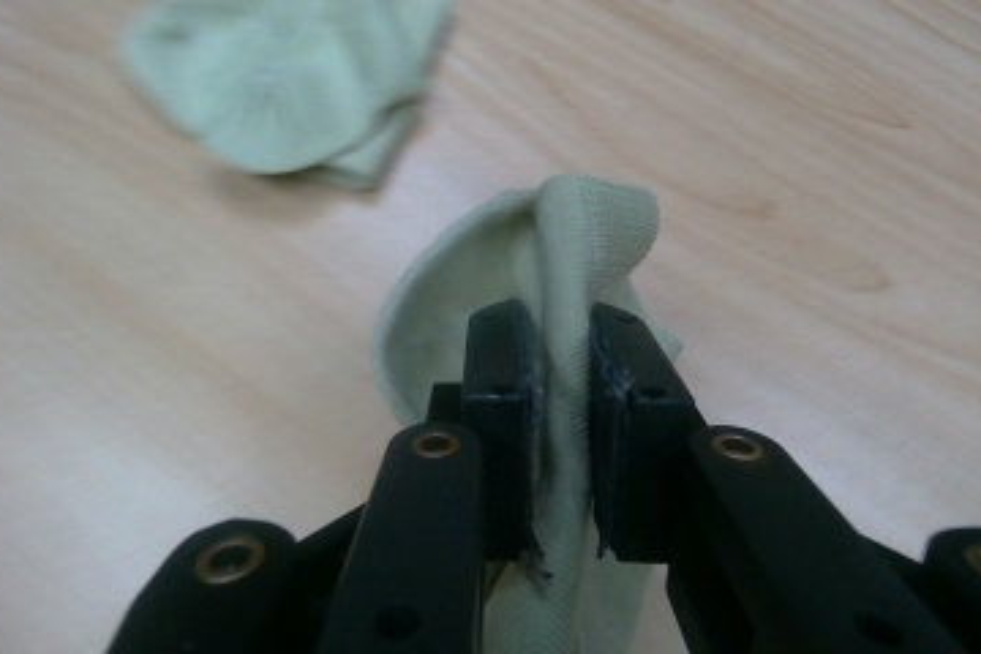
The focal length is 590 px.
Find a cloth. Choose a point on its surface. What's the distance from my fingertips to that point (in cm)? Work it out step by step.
Where the fingertips would meet: pixel (539, 361), depth ≈ 11.2 cm
Cloth: pixel (287, 77), depth ≈ 19.8 cm
Forward = object depth − fingertip depth = 19.8 − 11.2 = 8.6 cm
Right of the fingertips ≈ -7.8 cm
Down from the fingertips ≈ -9.0 cm
Distance = √(forward² + right² + down²) = √(8.6² + (-7.8)² + (-9.0)²) = 14.7 cm
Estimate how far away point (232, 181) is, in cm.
18.5
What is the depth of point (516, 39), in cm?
21.1
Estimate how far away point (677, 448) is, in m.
0.074
